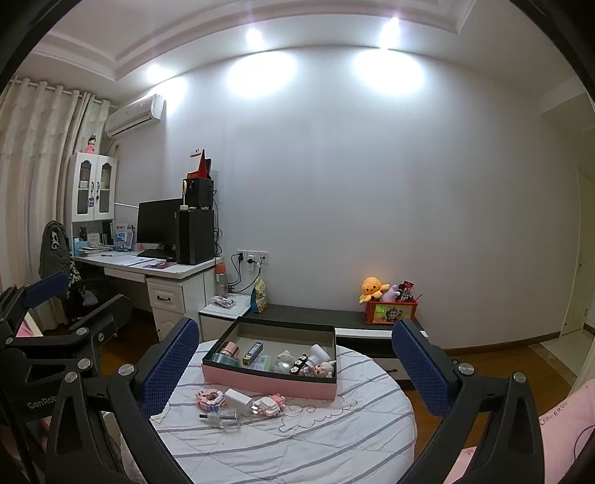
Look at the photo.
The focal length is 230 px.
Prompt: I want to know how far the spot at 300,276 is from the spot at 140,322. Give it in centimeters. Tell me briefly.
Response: The spot at 300,276 and the spot at 140,322 sit about 168.6 centimeters from each other.

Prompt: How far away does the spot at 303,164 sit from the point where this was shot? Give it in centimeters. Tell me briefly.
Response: The depth of the spot at 303,164 is 154.7 centimeters.

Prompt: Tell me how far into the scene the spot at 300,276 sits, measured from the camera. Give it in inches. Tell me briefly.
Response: The spot at 300,276 has a depth from the camera of 63.5 inches.

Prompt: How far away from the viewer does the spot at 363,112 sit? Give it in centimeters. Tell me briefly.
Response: The depth of the spot at 363,112 is 144.7 centimeters.

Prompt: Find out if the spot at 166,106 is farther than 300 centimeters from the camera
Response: No.

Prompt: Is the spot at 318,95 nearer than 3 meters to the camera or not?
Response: Yes.

